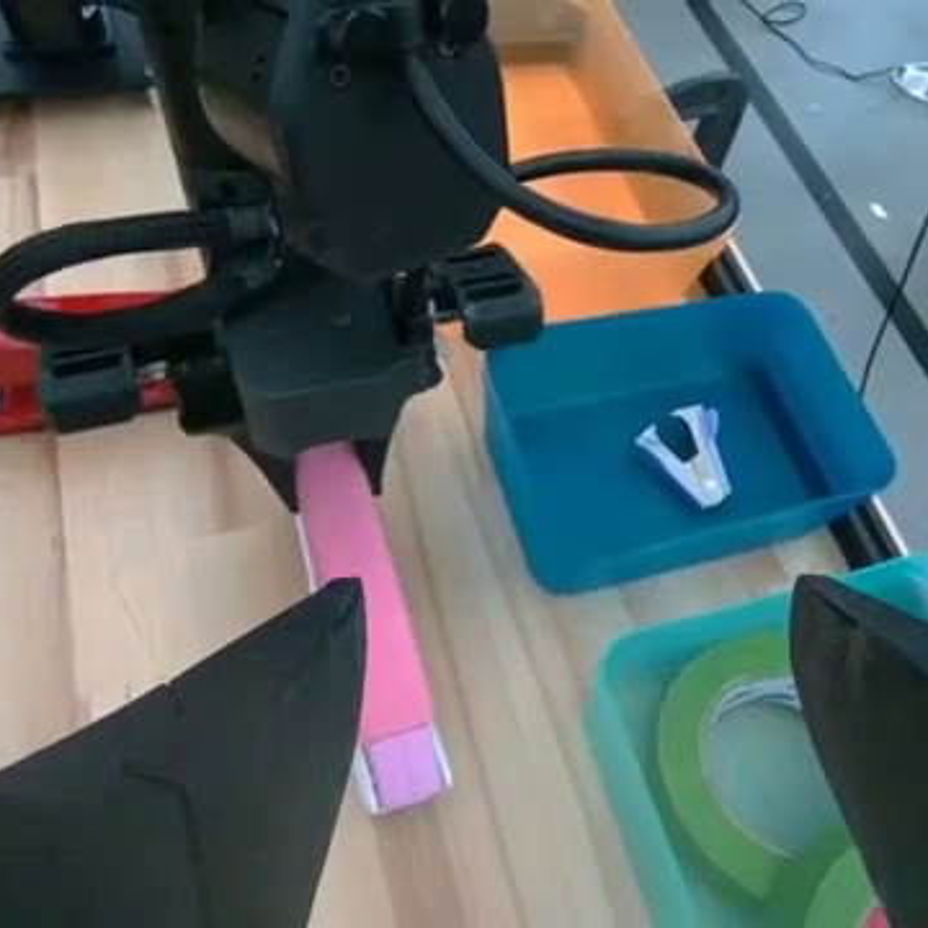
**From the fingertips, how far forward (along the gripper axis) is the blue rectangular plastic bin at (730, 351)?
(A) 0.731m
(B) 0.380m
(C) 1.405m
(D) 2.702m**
B

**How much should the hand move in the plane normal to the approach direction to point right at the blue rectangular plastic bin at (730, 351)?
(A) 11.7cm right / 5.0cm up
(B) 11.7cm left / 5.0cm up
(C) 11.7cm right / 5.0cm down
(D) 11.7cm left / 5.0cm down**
C

